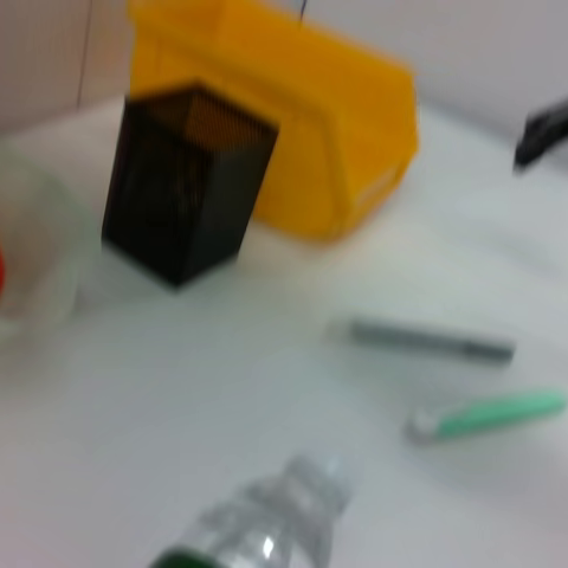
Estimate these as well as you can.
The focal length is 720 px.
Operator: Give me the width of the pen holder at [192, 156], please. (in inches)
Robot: 3.8 inches.
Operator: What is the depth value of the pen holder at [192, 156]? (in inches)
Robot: 16.3 inches.
